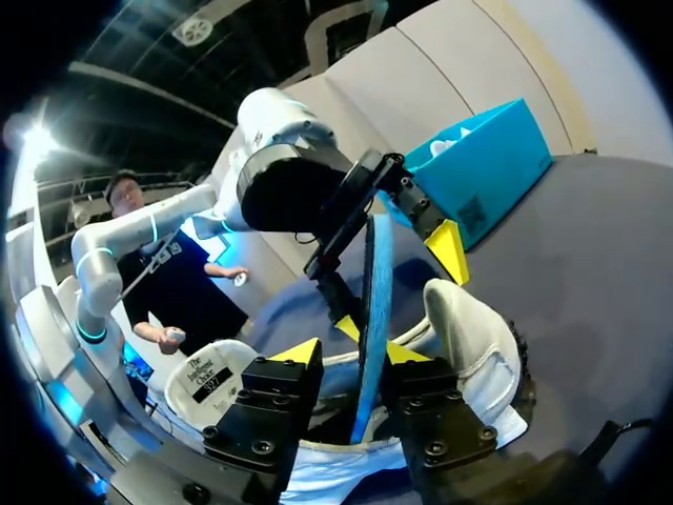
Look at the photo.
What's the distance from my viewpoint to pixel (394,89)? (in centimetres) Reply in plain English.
The camera sees pixel (394,89) at a depth of 140.6 cm.
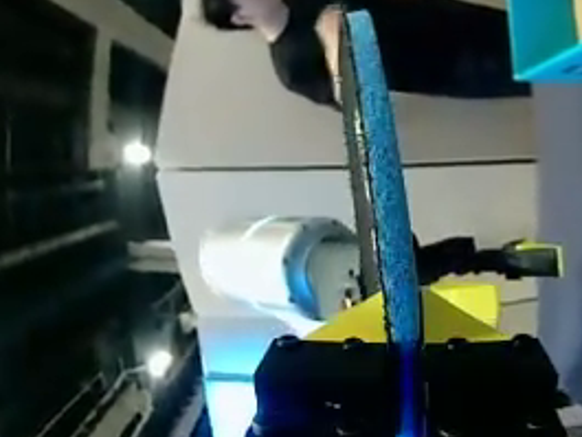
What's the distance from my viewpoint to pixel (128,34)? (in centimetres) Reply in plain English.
The camera sees pixel (128,34) at a depth of 506.5 cm.
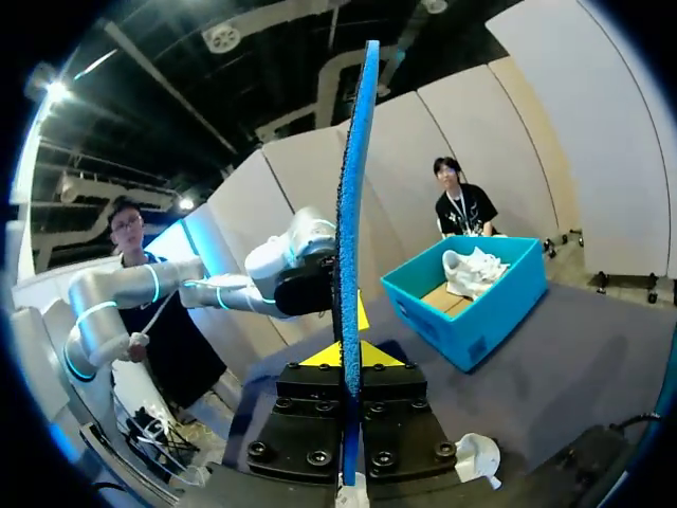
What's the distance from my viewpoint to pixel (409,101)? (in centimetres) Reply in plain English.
The camera sees pixel (409,101) at a depth of 157.3 cm.
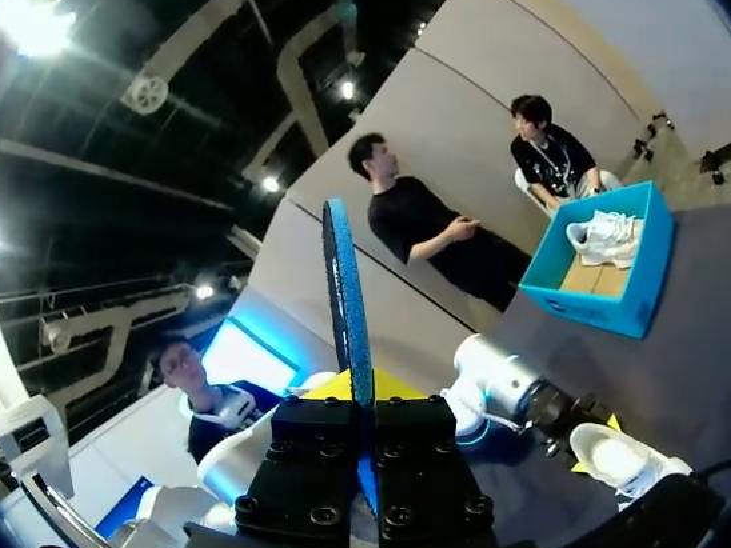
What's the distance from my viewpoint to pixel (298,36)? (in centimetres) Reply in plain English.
The camera sees pixel (298,36) at a depth of 298.9 cm.
